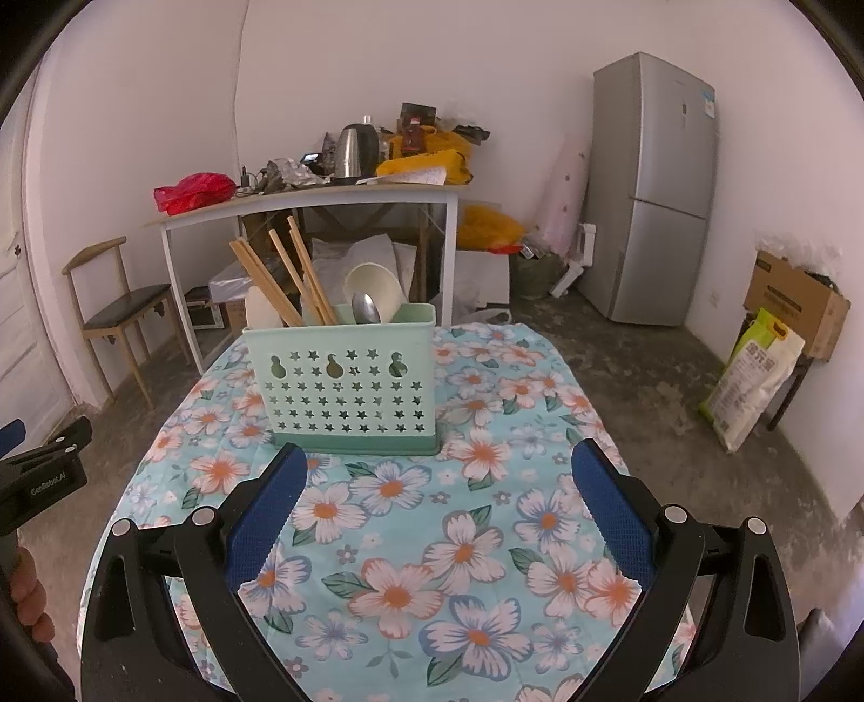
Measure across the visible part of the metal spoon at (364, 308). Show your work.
Physical size ≈ 2.8 cm
Opposite edges: (359, 291), (369, 323)
Apparent size = √((369 − 359)² + (323 − 291)²) = 34 px
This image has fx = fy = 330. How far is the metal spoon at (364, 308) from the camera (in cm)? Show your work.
Distance = focal length × physical size ÷ apparent size = 330 × 2.8 ÷ 34 = 27.2 cm
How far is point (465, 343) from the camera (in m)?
0.529
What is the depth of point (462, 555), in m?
0.228
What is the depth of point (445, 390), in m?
0.418
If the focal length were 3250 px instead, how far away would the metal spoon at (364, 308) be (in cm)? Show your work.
Distance = focal length × physical size ÷ apparent size = 3250 × 2.8 ÷ 34 = 267.6 cm
